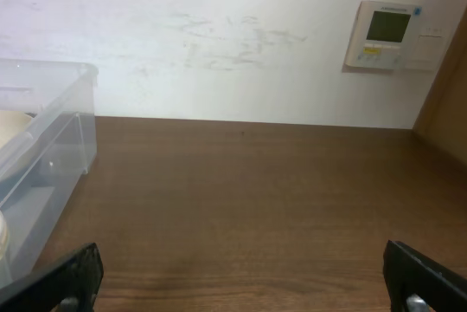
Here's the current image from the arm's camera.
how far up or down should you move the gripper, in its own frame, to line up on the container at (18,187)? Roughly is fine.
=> 5 cm down.
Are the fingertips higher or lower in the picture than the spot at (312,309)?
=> Higher.
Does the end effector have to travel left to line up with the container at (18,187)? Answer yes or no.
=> Yes.
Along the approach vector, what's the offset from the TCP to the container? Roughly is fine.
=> 12 cm.
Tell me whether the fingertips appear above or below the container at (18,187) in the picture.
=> Below.
